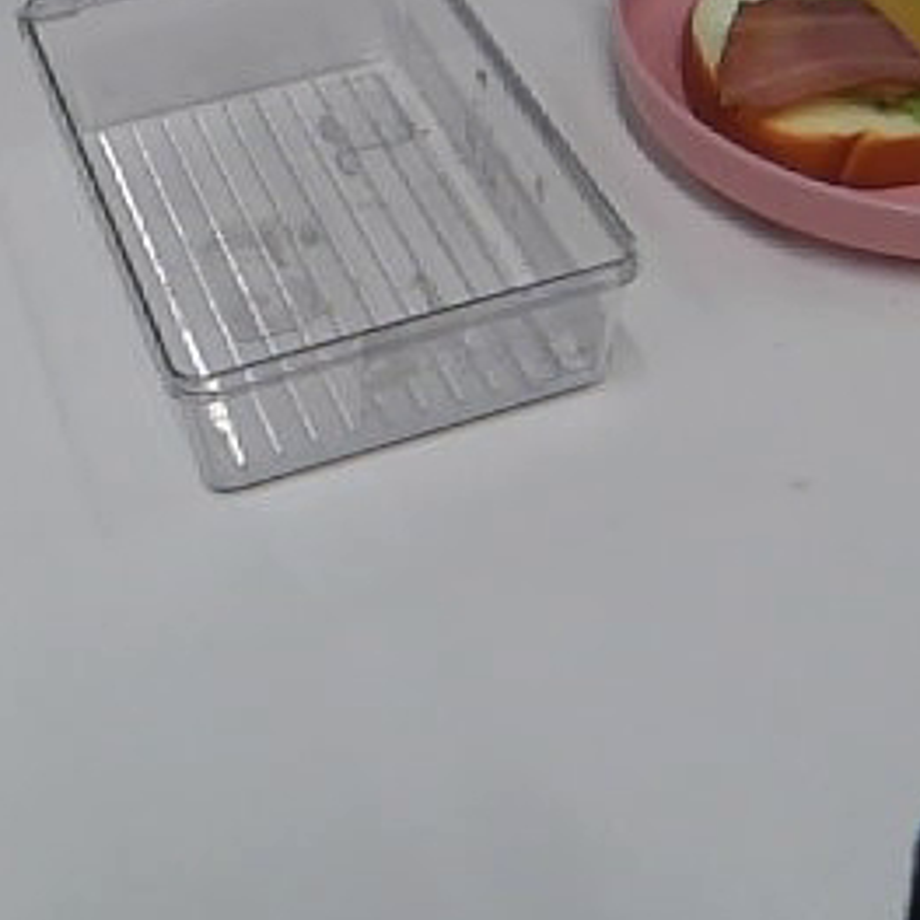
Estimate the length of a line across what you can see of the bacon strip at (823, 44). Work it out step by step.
Real span ≈ 5.8 cm
Endpoints: (717, 59), (901, 34)
Apparent span = √((901 - 717)² + (59 - 34)²) = 186 px
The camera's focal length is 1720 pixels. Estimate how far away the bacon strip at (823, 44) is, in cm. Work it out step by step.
Distance = focal length · real span / apparent span = 1720 · 5.8 / 186 = 53.6 cm
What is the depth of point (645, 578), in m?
0.45
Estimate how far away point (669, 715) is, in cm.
42.5
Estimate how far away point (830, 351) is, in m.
0.51
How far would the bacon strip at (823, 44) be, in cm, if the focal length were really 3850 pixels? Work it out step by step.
Distance = focal length · real span / apparent span = 3850 · 5.8 / 186 = 120.1 cm
